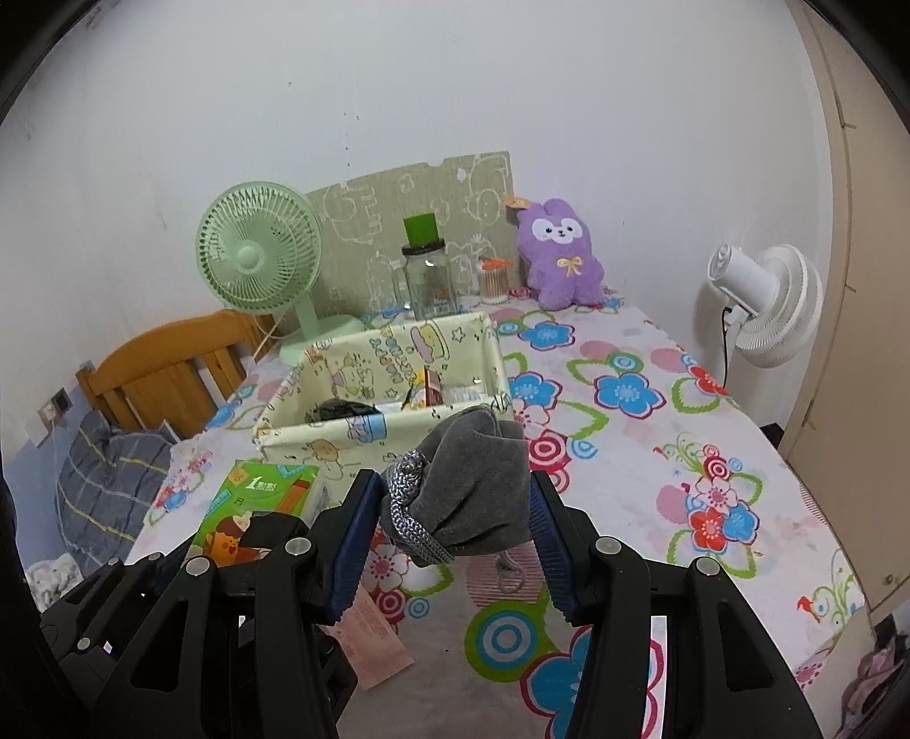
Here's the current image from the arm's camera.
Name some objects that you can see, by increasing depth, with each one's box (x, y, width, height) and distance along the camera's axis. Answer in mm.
green tissue pack: [185, 460, 146, 107]; 136 mm
pink paper: [321, 586, 93, 104]; 172 mm
green fan: [196, 182, 168, 184]; 414 mm
glass jar: [402, 239, 55, 81]; 532 mm
purple plush toy: [516, 199, 88, 111]; 540 mm
toothpick container: [477, 260, 31, 44]; 609 mm

